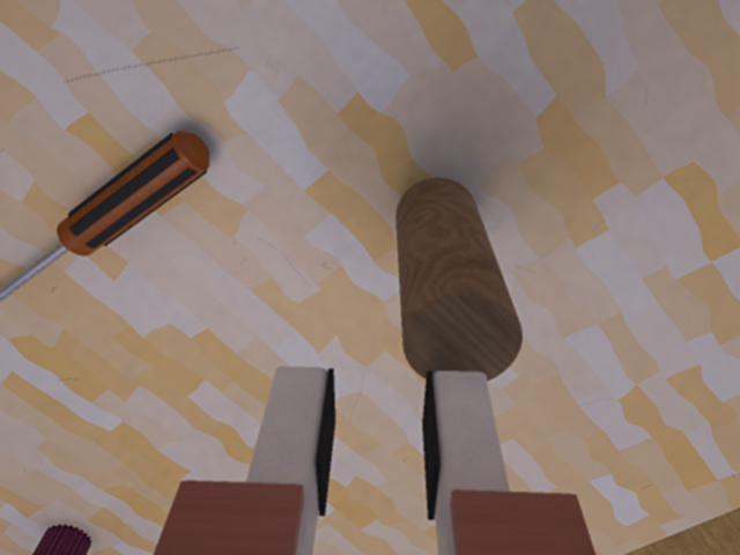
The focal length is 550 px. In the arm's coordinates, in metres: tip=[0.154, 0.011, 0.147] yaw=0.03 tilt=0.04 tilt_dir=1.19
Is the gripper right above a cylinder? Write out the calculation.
Cylinder: at (451, 285)
Going straight down, the gripper lands at: (380, 239)
Gap right in the picture: about 0.018 m
Gap up in the picture: about 0.026 m (as if seen from straight overhead; perspective puts the point's pixel below the landing spot)
Picture right, in the arm's axes = (cos(yaw), sin(yaw)) = (cos(0.03), sin(0.03)) = (1.000, 0.030)
Picture up, in the arm's axes = (-sin(yaw), cos(yaw)) = (-0.030, 1.000)
Move = gap right * picture right + gap up * picture up = 0.018 * (1.000, 0.030) + 0.026 * (-0.030, 1.000) = (0.017, 0.027) m
Target = tip + move = (0.154, 0.011) + (0.017, 0.027) = (0.171, 0.038) m
Distance to move = sqrt(0.017^2 + 0.027^2) = 0.032 m
Lined up (within 0.02 m)? 0.032 >= 0.02, so no
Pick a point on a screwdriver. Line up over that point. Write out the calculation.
Screwdriver: at (125, 200)
Going straight down, the gripper lands at: (380, 239)
Gap right in the picture: about -0.092 m
Gap up in the picture: about 0.022 m
Picture right, in the arm's axes = (cos(yaw), sin(yaw)) = (cos(0.03), sin(0.03)) = (1.000, 0.030)
Picture up, in the arm's axes = (-sin(yaw), cos(yaw)) = (-0.030, 1.000)
Move = gap right * picture right + gap up * picture up = -0.092 * (1.000, 0.030) + 0.022 * (-0.030, 1.000) = (-0.093, 0.019) m
Target = tip + move = (0.154, 0.011) + (-0.093, 0.019) = (0.061, 0.030) m
Distance to move = sqrt((-0.093)^2 + 0.019^2) = 0.095 m
Lined up to begin with (within 0.02 m)? 0.095 >= 0.02, so no
